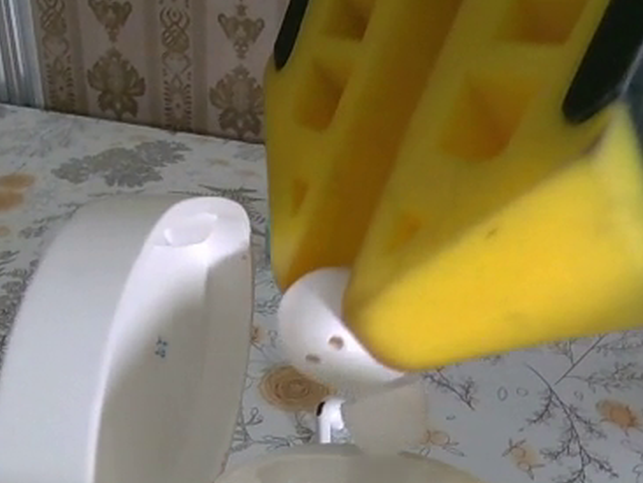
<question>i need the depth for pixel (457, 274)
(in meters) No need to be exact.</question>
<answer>0.07</answer>
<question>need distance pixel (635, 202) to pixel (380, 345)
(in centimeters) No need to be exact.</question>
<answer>3</answer>
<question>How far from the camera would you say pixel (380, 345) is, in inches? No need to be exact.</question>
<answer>3</answer>
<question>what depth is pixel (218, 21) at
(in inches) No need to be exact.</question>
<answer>27</answer>
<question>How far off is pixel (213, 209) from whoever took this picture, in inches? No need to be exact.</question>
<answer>3</answer>
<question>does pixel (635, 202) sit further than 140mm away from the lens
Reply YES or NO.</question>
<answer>NO</answer>
